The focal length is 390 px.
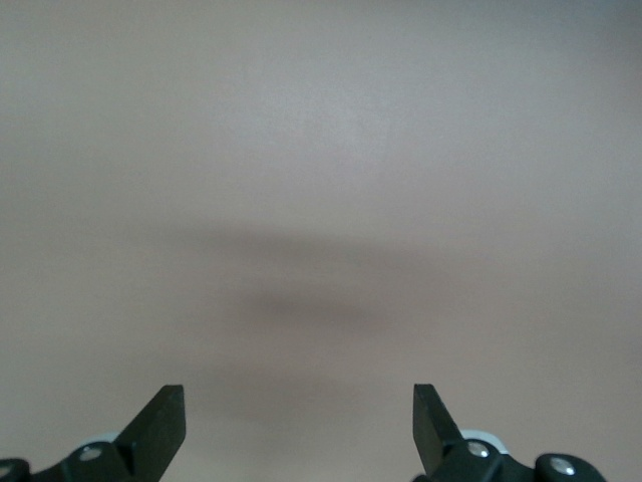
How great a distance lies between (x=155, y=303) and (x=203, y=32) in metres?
0.37

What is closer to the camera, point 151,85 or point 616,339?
point 151,85

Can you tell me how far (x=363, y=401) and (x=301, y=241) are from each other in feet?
0.85

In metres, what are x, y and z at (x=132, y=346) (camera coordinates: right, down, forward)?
(-0.279, 0.148, 0.563)

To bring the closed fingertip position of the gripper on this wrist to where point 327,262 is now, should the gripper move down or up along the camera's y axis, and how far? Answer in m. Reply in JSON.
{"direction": "up", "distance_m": 0.038}

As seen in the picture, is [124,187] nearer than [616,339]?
Yes

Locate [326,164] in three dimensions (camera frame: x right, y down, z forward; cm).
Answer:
(0.3, -10.8, 51.8)

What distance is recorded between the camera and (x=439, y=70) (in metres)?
0.50

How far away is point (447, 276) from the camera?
548mm

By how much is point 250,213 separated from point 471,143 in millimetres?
311

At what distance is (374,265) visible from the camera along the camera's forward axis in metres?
0.54

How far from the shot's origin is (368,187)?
0.52m

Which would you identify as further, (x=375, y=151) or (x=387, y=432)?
(x=387, y=432)

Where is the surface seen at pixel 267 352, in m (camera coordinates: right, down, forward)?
(-0.083, 0.157, 0.567)

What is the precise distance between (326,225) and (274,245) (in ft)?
0.25

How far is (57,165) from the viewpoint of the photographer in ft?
1.69

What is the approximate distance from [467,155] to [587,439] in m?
0.48

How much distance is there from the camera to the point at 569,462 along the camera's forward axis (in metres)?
0.09

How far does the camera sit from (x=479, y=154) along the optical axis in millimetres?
517

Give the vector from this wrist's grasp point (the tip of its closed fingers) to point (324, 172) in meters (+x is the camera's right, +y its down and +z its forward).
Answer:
(0.011, -0.160, 0.356)

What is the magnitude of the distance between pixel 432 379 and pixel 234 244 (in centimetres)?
35.1

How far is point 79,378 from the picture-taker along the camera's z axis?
0.57m

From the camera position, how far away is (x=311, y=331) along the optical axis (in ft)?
1.84

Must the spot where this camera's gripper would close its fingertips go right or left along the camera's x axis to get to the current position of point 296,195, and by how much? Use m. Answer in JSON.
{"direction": "left", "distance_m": 0.027}

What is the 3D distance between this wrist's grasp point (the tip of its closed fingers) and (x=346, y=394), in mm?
448
